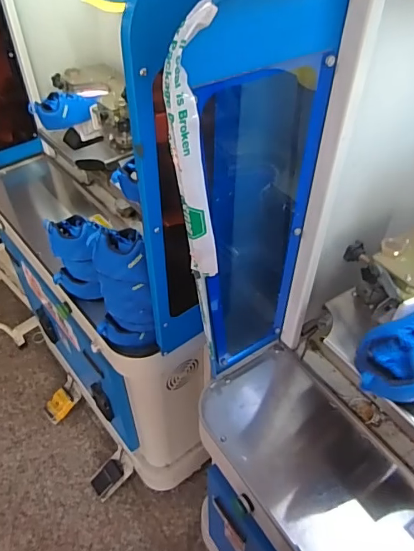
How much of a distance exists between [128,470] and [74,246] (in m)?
0.880

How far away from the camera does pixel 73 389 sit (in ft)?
5.279

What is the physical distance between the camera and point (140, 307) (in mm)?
777

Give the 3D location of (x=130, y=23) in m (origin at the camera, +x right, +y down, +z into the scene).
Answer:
(-0.078, -0.258, 0.448)

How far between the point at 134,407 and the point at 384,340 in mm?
698

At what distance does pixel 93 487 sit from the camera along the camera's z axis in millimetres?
1430

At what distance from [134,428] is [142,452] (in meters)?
0.152

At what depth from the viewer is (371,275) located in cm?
64.5

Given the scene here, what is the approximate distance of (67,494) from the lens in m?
1.427

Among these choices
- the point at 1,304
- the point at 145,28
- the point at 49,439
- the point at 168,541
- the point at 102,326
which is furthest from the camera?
the point at 1,304

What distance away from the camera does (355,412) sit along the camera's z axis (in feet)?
2.498

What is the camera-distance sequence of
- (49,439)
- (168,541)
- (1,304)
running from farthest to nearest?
1. (1,304)
2. (49,439)
3. (168,541)

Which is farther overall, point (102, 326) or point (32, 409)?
point (32, 409)

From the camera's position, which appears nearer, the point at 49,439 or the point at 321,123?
the point at 321,123

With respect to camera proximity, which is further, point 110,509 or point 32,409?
point 32,409

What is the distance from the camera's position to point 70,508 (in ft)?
4.591

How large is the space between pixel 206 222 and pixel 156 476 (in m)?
1.072

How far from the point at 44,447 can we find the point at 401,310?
4.427ft

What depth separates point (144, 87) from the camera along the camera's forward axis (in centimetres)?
49.4

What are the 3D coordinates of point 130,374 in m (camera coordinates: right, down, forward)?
(-0.165, 0.213, 0.948)

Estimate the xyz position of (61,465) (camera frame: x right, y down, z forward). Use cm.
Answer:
(-49.3, 64.4, 148.8)

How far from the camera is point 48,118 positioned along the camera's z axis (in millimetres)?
1031

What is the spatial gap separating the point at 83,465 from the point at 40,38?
51.70 inches
